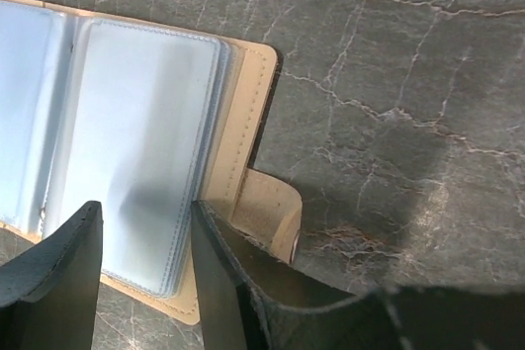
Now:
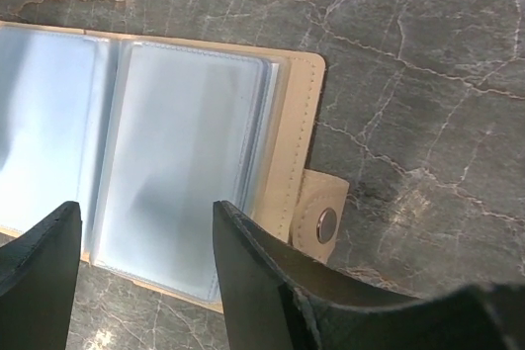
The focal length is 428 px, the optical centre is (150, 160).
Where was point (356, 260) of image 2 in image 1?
[335, 220]
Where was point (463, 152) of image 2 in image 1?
[439, 85]
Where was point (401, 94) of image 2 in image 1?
[365, 29]
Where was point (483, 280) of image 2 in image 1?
[478, 227]
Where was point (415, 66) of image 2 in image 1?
out of view
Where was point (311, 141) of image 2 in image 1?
[275, 94]
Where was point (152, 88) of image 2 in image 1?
[106, 58]
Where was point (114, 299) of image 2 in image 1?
hidden
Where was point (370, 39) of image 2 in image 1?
out of view
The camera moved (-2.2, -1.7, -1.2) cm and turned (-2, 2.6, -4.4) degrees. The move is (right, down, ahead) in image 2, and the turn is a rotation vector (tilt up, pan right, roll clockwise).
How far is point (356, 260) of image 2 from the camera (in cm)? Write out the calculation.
In image 1: (335, 220)
Lens distortion: small
Corrected for the turn = (335, 220) rotated by (2, -2.6, 4.4) degrees = (307, 217)
Parallax in x = 307 - 356 = -49 px
Pixels from centre = 307 - 150 = 157 px
Depth = (focal length × move right - pixels from centre × move ahead) / parallax = (428 × (-2.2) - 157 × (-1.2)) / (-49) = (-941.6 - (-188.4)) / (-49) = -753.2 / (-49) = 15.4 cm
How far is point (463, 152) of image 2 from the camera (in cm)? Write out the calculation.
In image 1: (439, 85)
Lens distortion: small
Corrected for the turn = (439, 85) rotated by (2, -2.6, 4.4) degrees = (418, 93)
Parallax in y = 93 - 152 = -59 px
Pixels from centre = 93 - 160 = -67 px
Depth = (focal length × move down - pixels from centre × move ahead) / parallax = (428 × (-1.7) - (-67) × (-1.2)) / (-59) = (-727.6 - 80.4) / (-59) = -808 / (-59) = 13.7 cm
